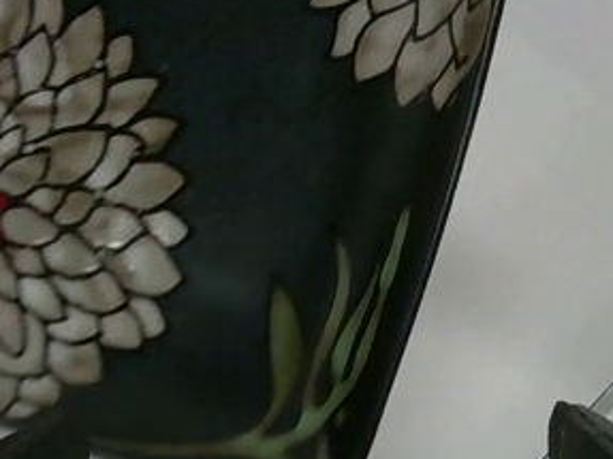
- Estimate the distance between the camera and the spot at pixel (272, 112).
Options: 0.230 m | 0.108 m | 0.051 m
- 0.230 m
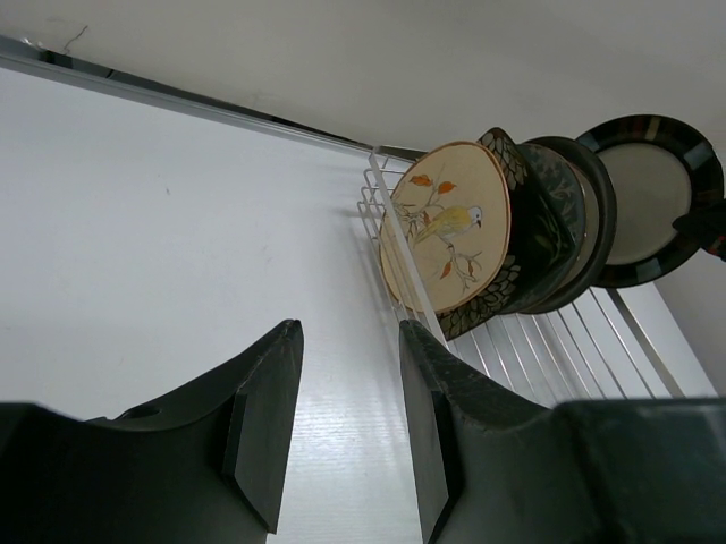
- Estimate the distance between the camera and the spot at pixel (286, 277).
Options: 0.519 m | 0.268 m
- 0.519 m
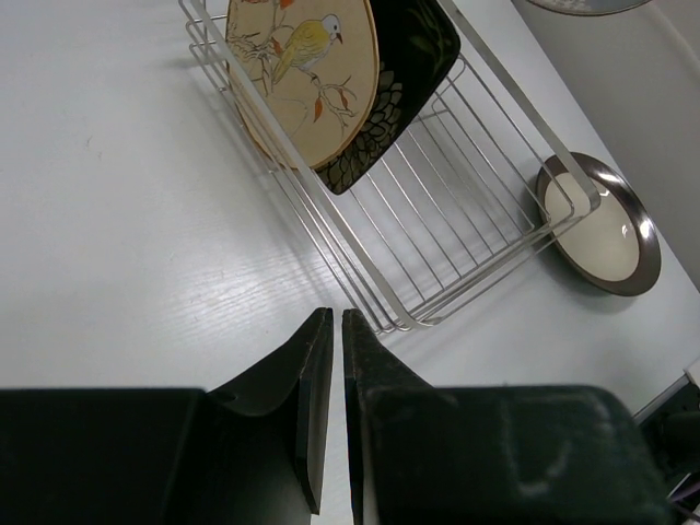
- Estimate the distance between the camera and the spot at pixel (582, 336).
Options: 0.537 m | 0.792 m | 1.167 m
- 0.537 m
